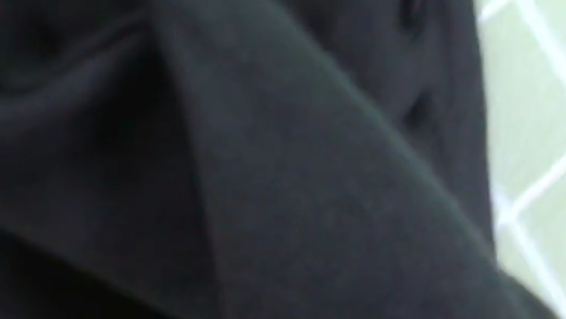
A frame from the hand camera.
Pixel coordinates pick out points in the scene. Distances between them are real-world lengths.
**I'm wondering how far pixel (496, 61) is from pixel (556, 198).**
About 4.5 centimeters.

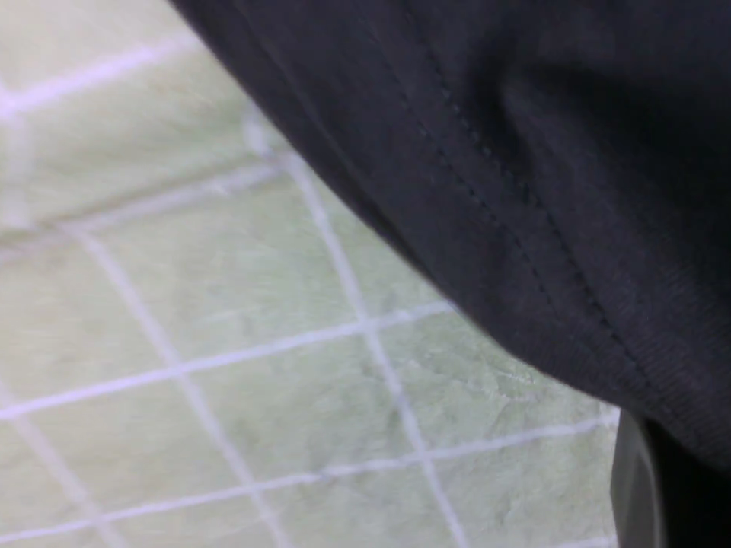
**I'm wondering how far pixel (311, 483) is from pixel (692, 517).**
About 11.6 centimeters.

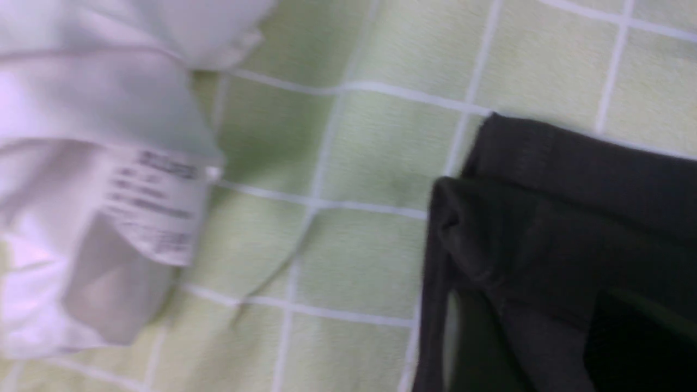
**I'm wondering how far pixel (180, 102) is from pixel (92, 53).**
About 2.1 centimeters.

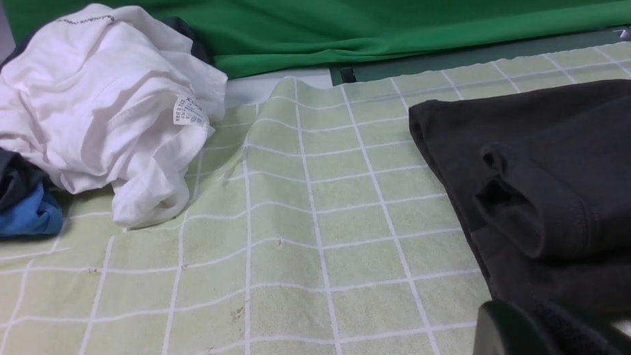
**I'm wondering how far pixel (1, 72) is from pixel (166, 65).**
About 13.4 centimeters.

